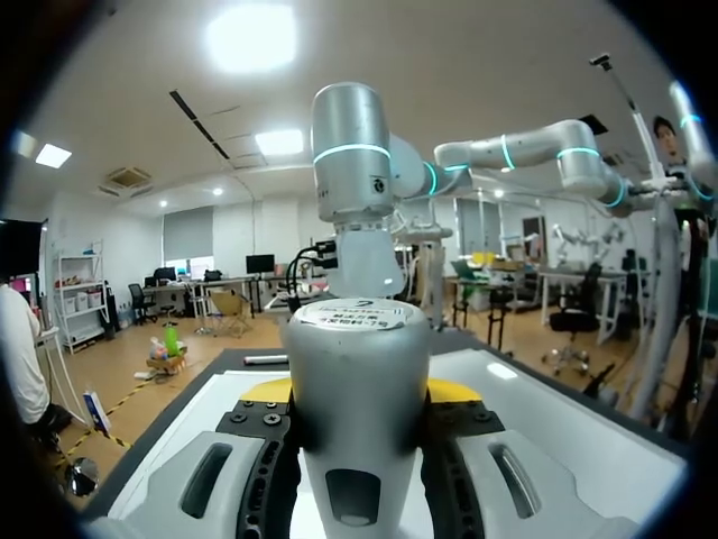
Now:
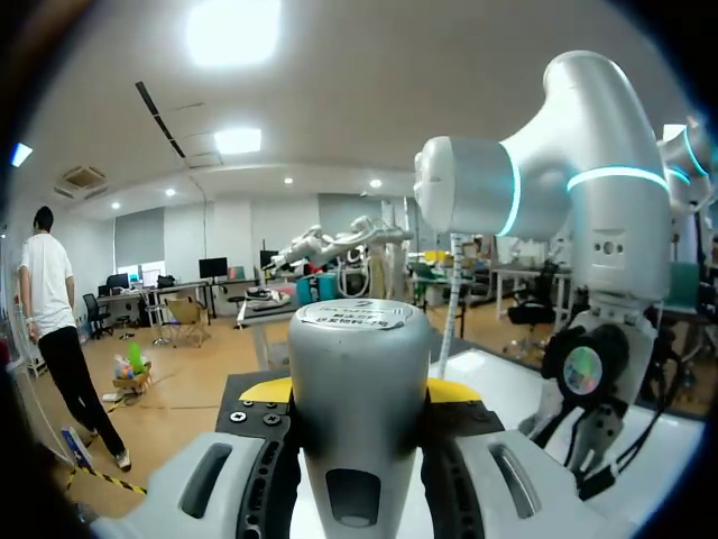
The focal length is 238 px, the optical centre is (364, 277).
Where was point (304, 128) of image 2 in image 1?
hidden
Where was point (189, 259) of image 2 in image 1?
[238, 256]
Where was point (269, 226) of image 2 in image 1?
[317, 224]
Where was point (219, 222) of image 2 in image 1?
[267, 221]
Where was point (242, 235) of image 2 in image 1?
[290, 233]
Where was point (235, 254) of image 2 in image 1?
[282, 251]
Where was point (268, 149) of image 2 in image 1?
[309, 150]
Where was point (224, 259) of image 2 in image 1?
[272, 256]
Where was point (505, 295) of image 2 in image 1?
[552, 301]
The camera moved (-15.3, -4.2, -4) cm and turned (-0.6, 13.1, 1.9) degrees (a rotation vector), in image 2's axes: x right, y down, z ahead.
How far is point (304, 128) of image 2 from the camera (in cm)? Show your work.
Same point in image 1: hidden, so can't triangulate
Depth ≈ 244.2 cm
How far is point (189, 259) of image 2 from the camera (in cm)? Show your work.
Same point in image 1: (238, 256)
Lens distortion: too large to triangulate
Depth ≈ 396.4 cm
